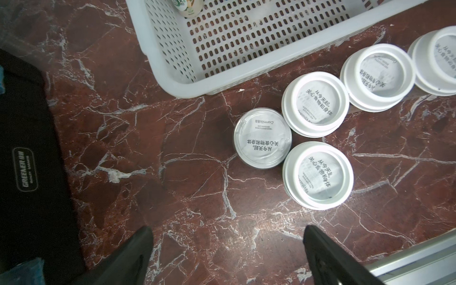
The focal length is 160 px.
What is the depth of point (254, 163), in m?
0.197
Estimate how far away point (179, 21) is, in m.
0.275
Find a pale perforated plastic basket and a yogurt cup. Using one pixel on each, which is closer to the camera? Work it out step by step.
Pale perforated plastic basket: pixel (206, 52), depth: about 27.1 cm
Yogurt cup: pixel (262, 135), depth: about 20.3 cm
Comparison: 20.3 < 27.1
Answer: yogurt cup
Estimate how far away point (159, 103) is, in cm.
27.4
